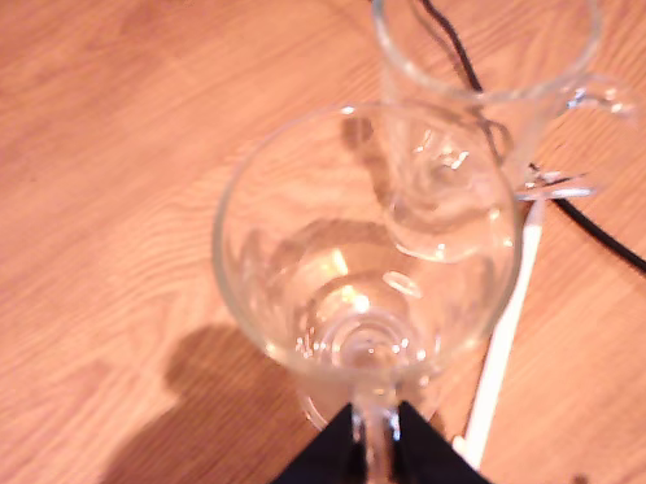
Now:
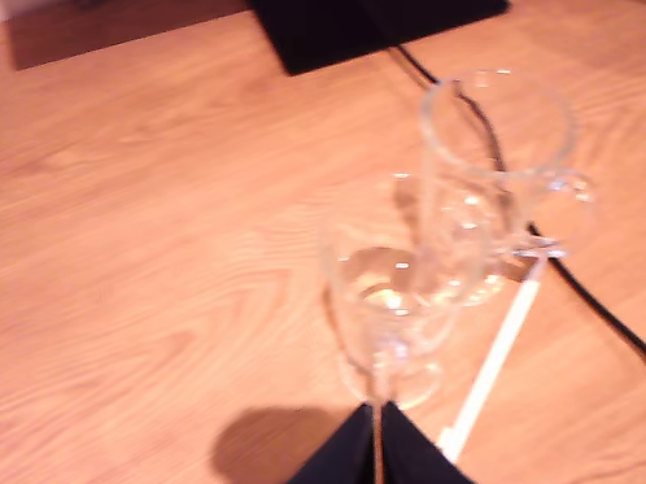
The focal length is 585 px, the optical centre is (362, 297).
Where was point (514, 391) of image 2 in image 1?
[532, 372]
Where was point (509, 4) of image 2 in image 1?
out of view
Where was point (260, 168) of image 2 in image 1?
[161, 124]
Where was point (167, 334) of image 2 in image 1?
[73, 369]
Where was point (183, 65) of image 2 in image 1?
[40, 0]
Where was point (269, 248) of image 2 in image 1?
[191, 231]
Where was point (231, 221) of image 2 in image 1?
[135, 202]
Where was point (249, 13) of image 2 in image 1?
out of view
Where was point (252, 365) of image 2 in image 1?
[193, 393]
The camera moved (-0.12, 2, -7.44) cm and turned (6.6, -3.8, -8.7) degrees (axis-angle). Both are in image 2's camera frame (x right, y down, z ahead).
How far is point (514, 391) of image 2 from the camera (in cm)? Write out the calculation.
In image 1: (532, 372)
Lens distortion: small
With the camera's turn undone = (532, 372) rotated by (-6.6, 3.8, 8.7) degrees = (560, 473)
Shift in y = 473 − 391 = 82 px
Pixels from centre = 473 − 297 = 176 px
Depth = (focal length × move down − pixels from centre × move ahead) / shift = (585 × 2 − 176 × (-7.44)) / 82 = (1170 − (-1309.44)) / 82 = 2479.44 / 82 = 30.2 cm
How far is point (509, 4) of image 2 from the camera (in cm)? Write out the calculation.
In image 1: out of view, so can't triangulate
Depth ≈ 45.1 cm
